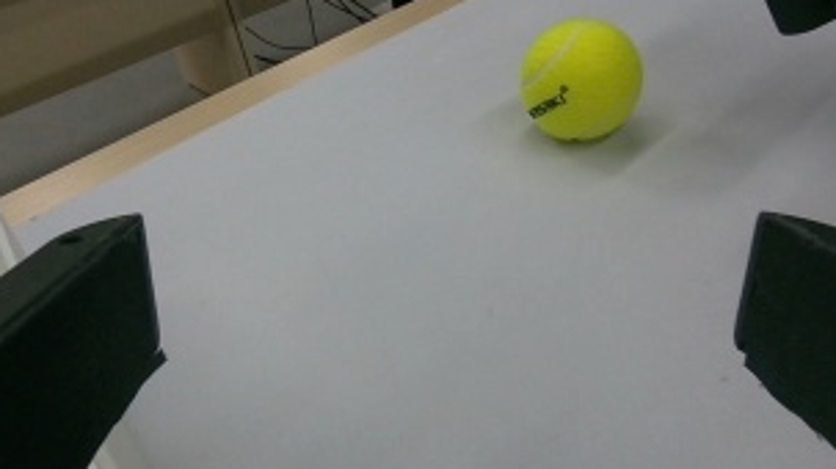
Let's figure out how wide the ball is. Measure in cm. Reply in plain English. -> Width-wise, the ball comes in at 6.5 centimetres.
